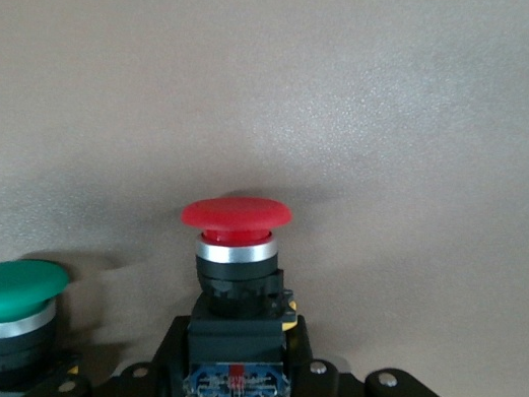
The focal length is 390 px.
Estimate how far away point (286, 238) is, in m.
0.164
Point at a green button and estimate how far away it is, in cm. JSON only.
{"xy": [10, 290], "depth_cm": 13.7}
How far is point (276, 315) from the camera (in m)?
0.136
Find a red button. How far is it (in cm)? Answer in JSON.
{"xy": [232, 221], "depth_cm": 13.4}
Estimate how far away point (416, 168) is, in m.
0.162
